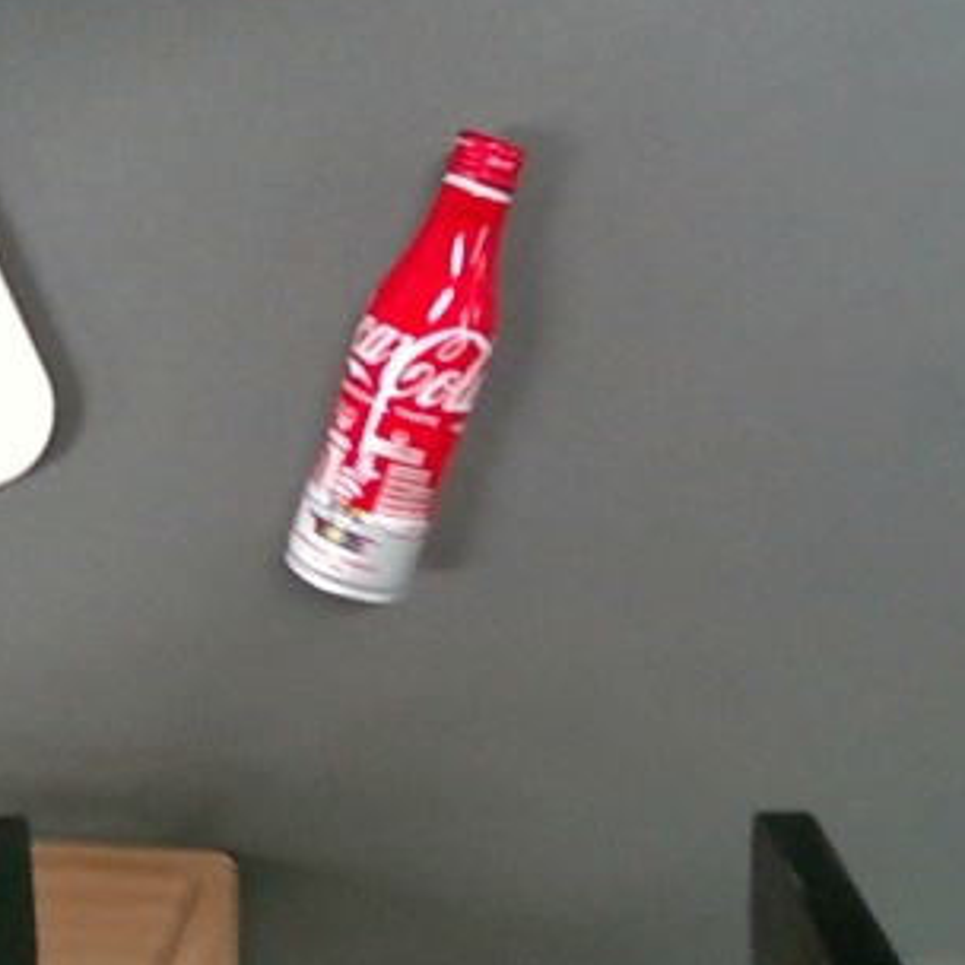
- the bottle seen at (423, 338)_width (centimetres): 5
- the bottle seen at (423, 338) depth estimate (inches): 18
